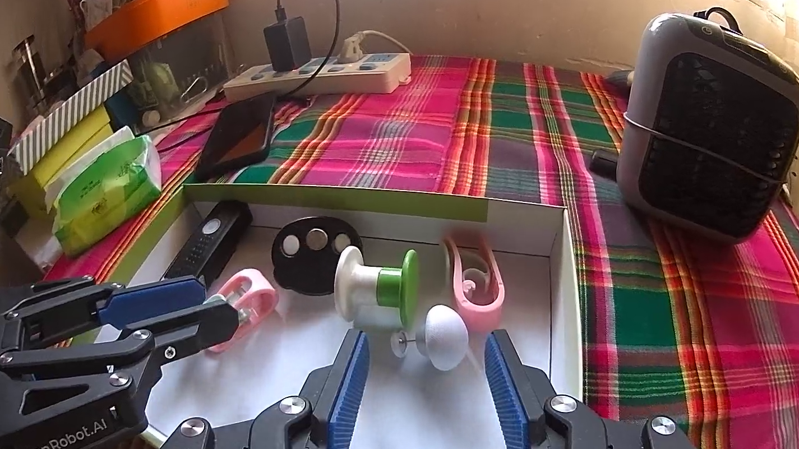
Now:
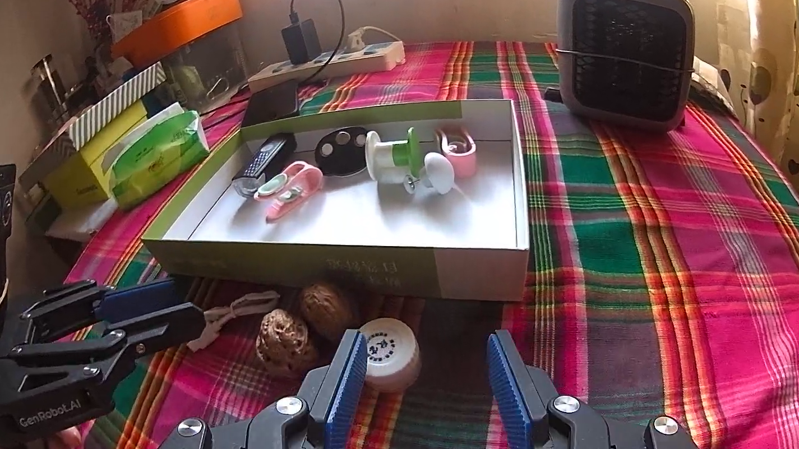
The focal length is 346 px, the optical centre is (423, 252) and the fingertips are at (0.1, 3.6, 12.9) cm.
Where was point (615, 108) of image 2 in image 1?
[686, 213]
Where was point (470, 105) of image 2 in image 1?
[500, 208]
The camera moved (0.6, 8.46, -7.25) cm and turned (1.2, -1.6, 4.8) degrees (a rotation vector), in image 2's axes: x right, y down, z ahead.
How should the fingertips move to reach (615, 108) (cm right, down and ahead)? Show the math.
Match in image 1: (686, 213)
Lens distortion: too large to triangulate
Depth by eye ≈ 23.5 cm
Right of the camera ≈ 15.8 cm
Down from the camera ≈ -11.9 cm
From the fingertips = (right, down, depth) - fingertips = (15.8, -11.9, 23.5) - (0.1, 3.6, 12.9) = (15.7, -15.5, 10.6) cm
Would the fingertips close on that exact spot? no
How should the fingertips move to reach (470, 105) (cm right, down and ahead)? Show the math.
Match in image 1: (500, 208)
Lens distortion: too large to triangulate
Depth by eye ≈ 22.8 cm
Right of the camera ≈ 3.3 cm
Down from the camera ≈ -10.4 cm
From the fingertips = (right, down, depth) - fingertips = (3.3, -10.4, 22.8) - (0.1, 3.6, 12.9) = (3.2, -14.0, 9.9) cm
Would the fingertips close on that exact spot? no
